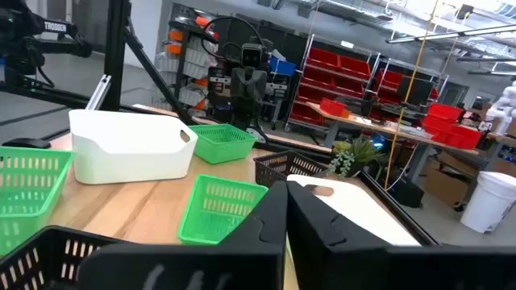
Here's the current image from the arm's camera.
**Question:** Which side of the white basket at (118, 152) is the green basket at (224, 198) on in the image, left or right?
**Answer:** right

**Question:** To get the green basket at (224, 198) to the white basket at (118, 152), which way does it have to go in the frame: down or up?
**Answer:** up

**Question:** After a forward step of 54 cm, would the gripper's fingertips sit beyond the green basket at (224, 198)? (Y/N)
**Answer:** Y

